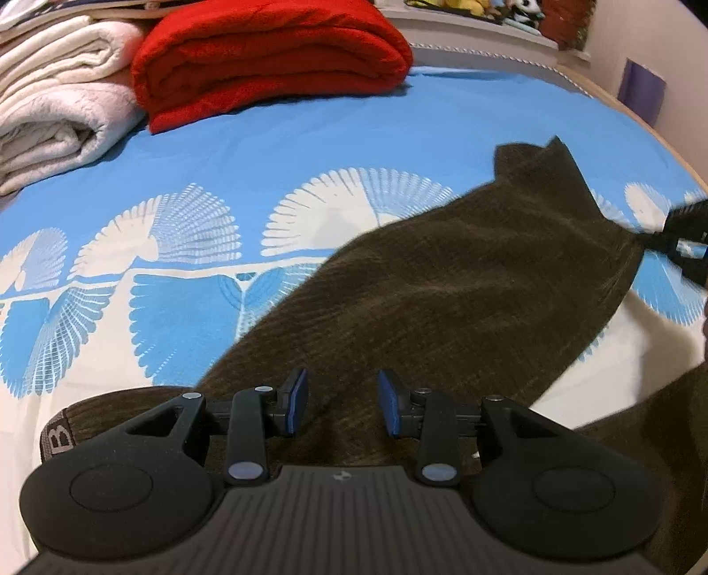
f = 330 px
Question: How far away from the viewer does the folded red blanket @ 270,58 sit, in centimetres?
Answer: roughly 51.1 centimetres

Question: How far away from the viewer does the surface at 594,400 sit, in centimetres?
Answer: roughly 24.5 centimetres

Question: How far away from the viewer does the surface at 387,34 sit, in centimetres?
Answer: roughly 50.8 centimetres

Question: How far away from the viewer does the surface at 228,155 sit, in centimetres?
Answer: roughly 49.2 centimetres

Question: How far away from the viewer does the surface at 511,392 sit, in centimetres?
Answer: roughly 23.1 centimetres

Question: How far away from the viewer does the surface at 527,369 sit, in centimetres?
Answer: roughly 24.2 centimetres

